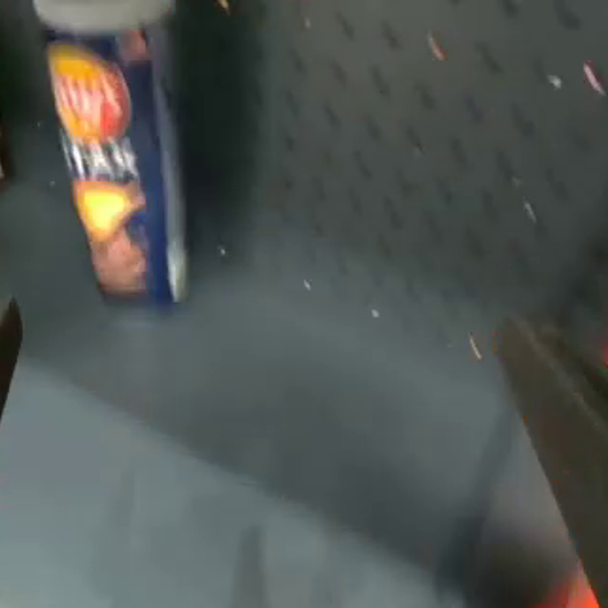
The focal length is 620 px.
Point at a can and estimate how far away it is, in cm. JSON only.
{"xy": [110, 38], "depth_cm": 30.9}
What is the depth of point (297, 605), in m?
0.313
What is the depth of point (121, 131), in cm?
34.6
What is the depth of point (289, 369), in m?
0.416
